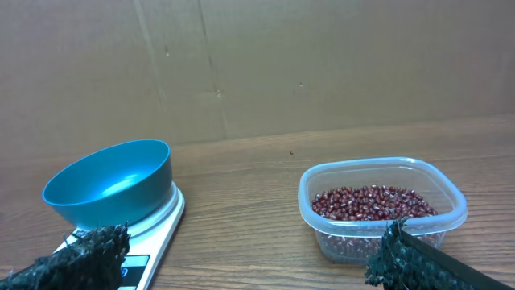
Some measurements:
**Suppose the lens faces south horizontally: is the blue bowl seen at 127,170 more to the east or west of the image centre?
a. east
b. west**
a

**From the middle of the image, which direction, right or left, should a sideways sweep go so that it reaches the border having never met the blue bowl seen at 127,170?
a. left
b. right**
b

